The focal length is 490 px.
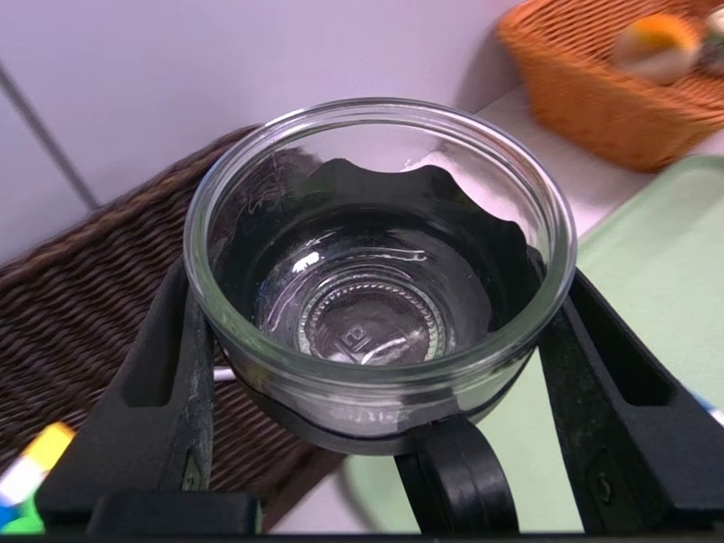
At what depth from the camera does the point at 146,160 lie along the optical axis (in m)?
0.279

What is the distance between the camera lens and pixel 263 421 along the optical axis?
0.293 meters

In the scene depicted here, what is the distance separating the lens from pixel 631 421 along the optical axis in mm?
79

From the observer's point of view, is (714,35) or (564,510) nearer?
(564,510)

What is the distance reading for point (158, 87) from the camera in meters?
0.259

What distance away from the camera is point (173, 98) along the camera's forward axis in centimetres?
26.8

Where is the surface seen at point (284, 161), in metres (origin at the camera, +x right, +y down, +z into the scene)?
(-0.021, -0.030, 0.130)

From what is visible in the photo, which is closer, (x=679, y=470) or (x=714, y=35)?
(x=679, y=470)

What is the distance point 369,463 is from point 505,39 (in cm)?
33.5

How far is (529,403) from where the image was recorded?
294 millimetres

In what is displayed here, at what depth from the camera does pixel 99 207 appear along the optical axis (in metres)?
0.276

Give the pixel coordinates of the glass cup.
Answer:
(380,272)

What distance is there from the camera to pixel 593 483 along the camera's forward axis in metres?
0.088

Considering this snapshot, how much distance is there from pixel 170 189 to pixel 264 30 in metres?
0.109

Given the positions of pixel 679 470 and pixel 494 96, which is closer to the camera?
pixel 679 470

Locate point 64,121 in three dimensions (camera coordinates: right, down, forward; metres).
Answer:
(-0.152, -0.076, 0.236)

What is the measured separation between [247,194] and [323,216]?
2.5 cm

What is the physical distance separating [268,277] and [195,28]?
0.618 ft
